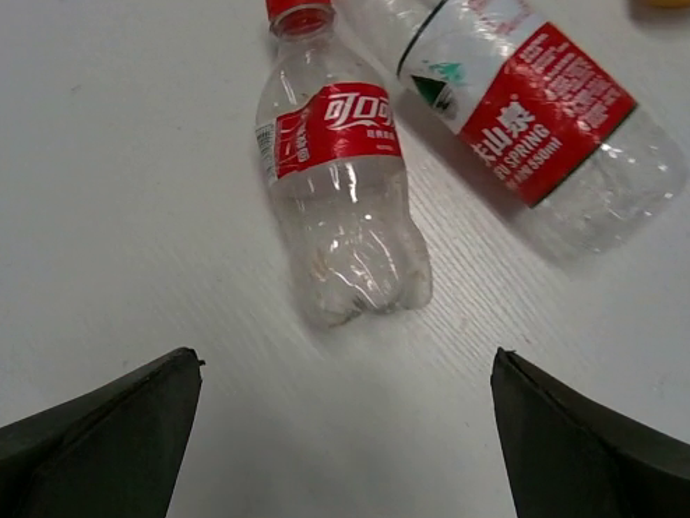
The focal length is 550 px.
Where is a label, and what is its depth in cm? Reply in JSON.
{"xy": [524, 97], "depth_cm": 22.6}
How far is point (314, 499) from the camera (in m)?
0.28
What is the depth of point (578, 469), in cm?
8.8
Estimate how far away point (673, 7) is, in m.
0.28
